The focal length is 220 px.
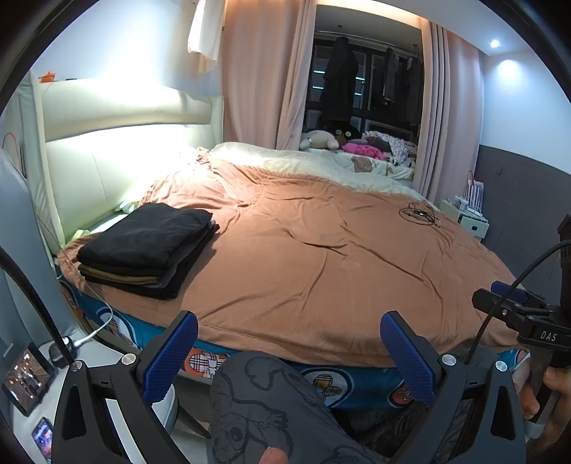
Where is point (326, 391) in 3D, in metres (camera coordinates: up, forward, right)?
(-0.347, 0.439, 0.094)

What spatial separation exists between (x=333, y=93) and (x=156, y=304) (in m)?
2.364

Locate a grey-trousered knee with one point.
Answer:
[260,399]

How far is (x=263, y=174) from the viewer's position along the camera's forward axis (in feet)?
4.104

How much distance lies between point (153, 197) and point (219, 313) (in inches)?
26.09

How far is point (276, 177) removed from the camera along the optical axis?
1258 mm

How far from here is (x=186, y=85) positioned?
115.5 cm

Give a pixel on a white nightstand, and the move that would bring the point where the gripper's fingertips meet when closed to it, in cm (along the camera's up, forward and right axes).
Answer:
[468,217], offset (28.5, 127.6, 156.2)

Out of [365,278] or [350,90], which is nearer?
[365,278]

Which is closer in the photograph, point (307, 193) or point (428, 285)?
point (428, 285)

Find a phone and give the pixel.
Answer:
(26, 378)

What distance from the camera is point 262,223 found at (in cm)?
78.5

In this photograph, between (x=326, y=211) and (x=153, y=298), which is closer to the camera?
(x=153, y=298)

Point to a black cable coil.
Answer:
[417, 213]

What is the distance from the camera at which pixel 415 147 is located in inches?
72.87

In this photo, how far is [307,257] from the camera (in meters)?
0.599

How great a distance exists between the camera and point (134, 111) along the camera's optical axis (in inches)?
29.02

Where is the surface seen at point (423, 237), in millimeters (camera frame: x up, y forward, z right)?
(40, 830, 598)

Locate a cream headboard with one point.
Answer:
(106,150)

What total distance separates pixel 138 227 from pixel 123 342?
1.036 ft

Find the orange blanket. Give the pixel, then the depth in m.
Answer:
(321,257), 0.606 m

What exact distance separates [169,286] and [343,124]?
2.373 metres

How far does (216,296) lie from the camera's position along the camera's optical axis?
0.420m
